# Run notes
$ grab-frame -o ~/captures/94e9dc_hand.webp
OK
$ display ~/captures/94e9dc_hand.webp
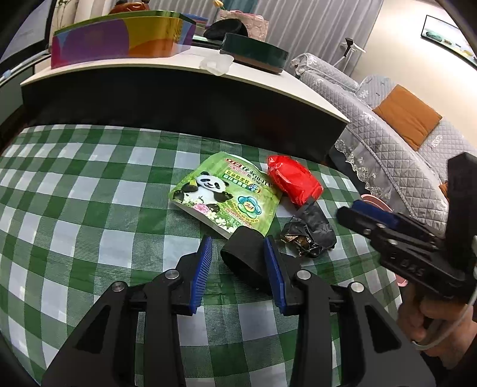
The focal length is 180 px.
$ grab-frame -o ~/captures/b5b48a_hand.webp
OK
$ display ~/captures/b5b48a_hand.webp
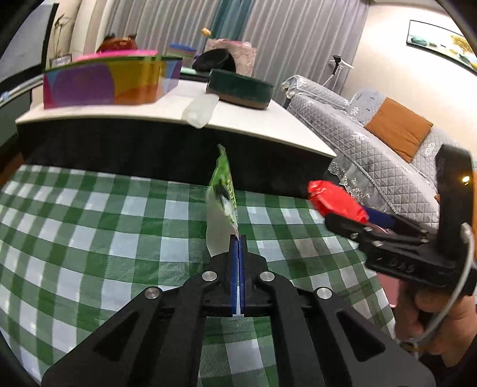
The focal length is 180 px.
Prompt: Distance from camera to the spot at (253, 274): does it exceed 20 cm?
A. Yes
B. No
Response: B

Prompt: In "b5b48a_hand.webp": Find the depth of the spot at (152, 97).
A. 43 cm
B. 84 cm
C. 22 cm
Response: C

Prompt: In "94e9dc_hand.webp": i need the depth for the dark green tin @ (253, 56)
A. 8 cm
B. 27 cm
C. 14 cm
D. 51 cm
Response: B

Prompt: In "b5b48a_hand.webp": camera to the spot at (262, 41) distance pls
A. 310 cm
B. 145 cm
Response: B

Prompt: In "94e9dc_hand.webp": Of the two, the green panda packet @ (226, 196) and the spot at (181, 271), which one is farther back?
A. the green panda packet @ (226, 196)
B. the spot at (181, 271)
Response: A

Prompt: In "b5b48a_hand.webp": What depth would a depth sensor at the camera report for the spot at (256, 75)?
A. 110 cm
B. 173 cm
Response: B

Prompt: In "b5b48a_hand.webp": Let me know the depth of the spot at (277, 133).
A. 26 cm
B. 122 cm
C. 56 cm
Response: A

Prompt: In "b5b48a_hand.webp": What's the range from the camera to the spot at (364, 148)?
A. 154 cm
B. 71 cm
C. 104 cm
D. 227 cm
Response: B

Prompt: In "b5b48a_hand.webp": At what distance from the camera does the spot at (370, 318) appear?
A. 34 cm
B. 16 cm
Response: B

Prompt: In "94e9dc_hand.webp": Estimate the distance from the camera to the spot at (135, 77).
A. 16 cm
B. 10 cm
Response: A

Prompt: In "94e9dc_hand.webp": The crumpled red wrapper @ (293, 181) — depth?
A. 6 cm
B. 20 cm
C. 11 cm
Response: B

